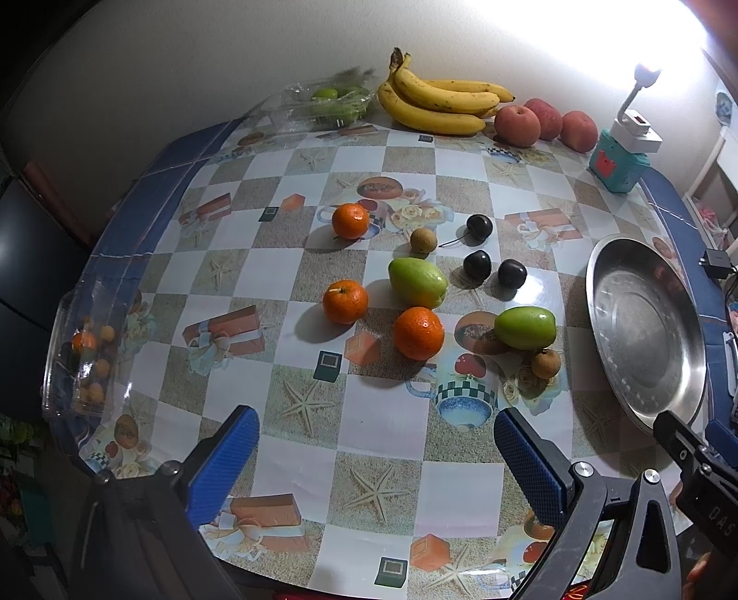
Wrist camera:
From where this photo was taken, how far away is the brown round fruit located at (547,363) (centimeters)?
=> about 19.5 centimeters
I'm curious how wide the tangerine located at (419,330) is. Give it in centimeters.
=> about 3.8 centimeters
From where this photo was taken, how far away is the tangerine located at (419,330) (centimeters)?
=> about 20.2 centimeters
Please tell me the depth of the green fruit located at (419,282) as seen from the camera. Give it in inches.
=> about 8.5 inches
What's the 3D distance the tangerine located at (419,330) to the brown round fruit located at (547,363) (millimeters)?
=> about 110 millimeters
